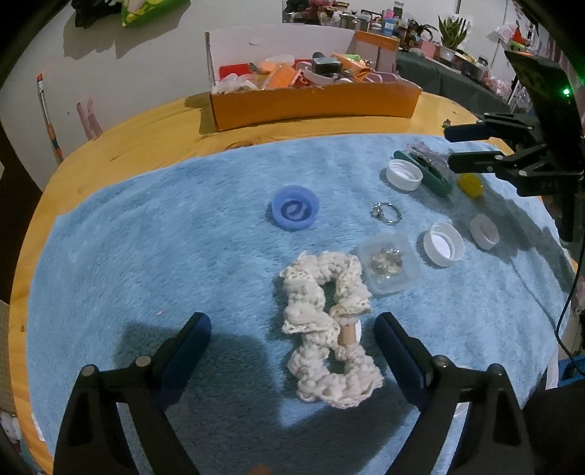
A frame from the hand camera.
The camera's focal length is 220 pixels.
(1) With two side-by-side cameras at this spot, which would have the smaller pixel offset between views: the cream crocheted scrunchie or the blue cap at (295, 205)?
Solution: the blue cap
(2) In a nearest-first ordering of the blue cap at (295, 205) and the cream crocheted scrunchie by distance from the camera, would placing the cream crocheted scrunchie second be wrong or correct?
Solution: wrong
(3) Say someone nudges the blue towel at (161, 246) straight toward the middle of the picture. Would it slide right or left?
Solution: right
